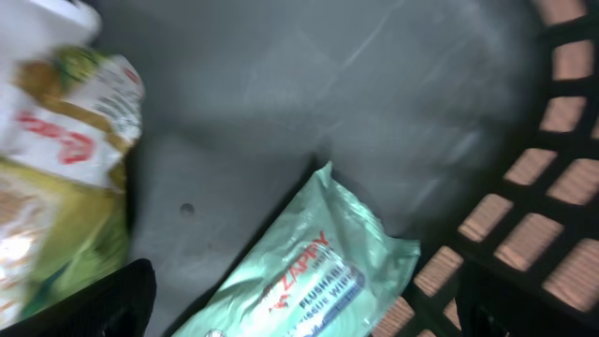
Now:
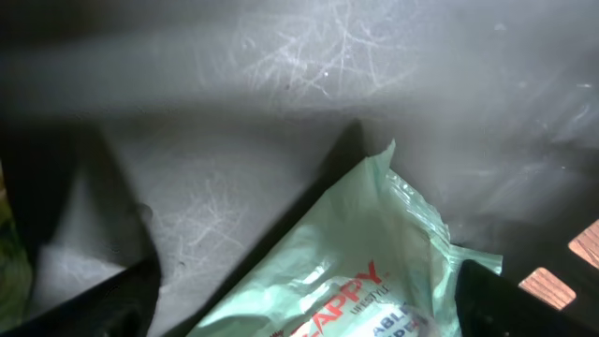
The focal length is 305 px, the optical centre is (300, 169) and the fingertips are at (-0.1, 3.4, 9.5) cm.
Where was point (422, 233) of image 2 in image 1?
[357, 219]
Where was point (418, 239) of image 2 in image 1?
[354, 222]
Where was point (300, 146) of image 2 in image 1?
[281, 170]
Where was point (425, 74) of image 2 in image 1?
[351, 125]
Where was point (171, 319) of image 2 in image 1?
[202, 287]
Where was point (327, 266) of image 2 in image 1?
[296, 236]
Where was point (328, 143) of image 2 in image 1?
[298, 170]
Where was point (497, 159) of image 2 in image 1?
[409, 176]
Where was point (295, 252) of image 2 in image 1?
[278, 231]
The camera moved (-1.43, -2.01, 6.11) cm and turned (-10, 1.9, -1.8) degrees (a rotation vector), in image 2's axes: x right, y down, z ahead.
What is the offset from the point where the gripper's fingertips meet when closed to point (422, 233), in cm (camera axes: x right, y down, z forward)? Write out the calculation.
In image 1: (357, 219)
Lens distortion: small
With the camera's turn undone = (357, 219) rotated by (10, -1.9, 1.8) degrees = (345, 167)
Parallax in x = 345 - 422 = -77 px
Pixels from centre = 345 - 300 = 45 px
Depth = (focal length * move right - pixels from centre * move ahead) / parallax = (305 * (-1.43) - 45 * 6.11) / (-77) = (-436.15 - 274.95) / (-77) = -711.1 / (-77) = 9.2 cm
Right of the camera = (x - centre x) * depth / focal length = (422 - 300) * 9.2 / 305 = 3.7 cm
Down from the camera = (y - centre y) * depth / focal length = (233 - 169) * 9.2 / 305 = 1.9 cm
Offset = (right, down, depth) - fingertips = (3.7, 1.9, 9.2) - (-0.1, 3.4, 9.5) = (3.8, -1.5, -0.3) cm
If I closed now, would that point be between the fingertips? maybe
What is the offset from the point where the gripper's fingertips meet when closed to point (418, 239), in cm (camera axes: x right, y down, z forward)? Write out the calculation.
In image 1: (354, 222)
Lens distortion: small
With the camera's turn undone = (354, 222) rotated by (10, -1.9, 1.8) degrees = (342, 170)
Parallax in x = 342 - 418 = -76 px
Pixels from centre = 342 - 300 = 42 px
Depth = (focal length * move right - pixels from centre * move ahead) / parallax = (305 * (-1.43) - 42 * 6.11) / (-76) = (-436.15 - 256.62) / (-76) = -692.77 / (-76) = 9.1 cm
Right of the camera = (x - centre x) * depth / focal length = (418 - 300) * 9.1 / 305 = 3.5 cm
Down from the camera = (y - centre y) * depth / focal length = (239 - 169) * 9.1 / 305 = 2.1 cm
Offset = (right, down, depth) - fingertips = (3.5, 2.1, 9.1) - (-0.1, 3.4, 9.5) = (3.6, -1.3, -0.4) cm
If I closed now, would that point be between the fingertips? maybe
